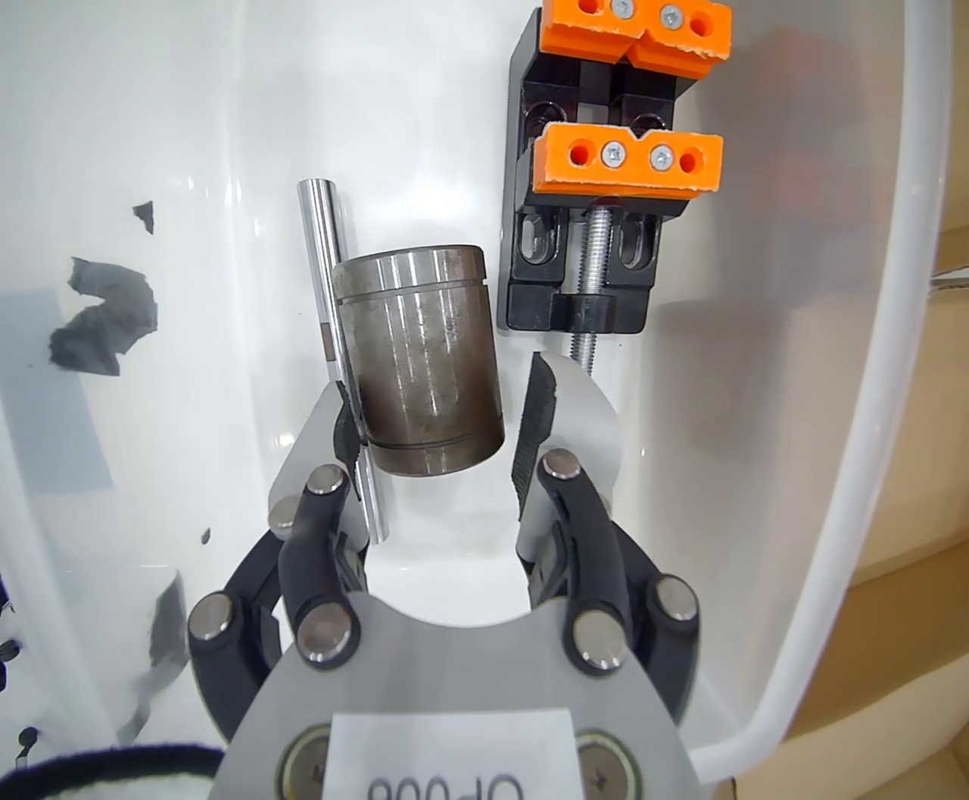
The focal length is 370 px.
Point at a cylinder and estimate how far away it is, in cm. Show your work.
Pixel: (415, 312)
Opposite edges: (406, 250), (434, 475)
Size in the image = sqrt((434 - 406)^2 + (475 - 250)^2) = 227 px
Real size ≈ 7.4 cm
Depth = focal length * real size / size in the image = 370 * 7.4 / 227 = 12.1 cm
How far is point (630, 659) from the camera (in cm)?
5.5
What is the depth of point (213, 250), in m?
0.144
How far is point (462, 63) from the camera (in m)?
0.137
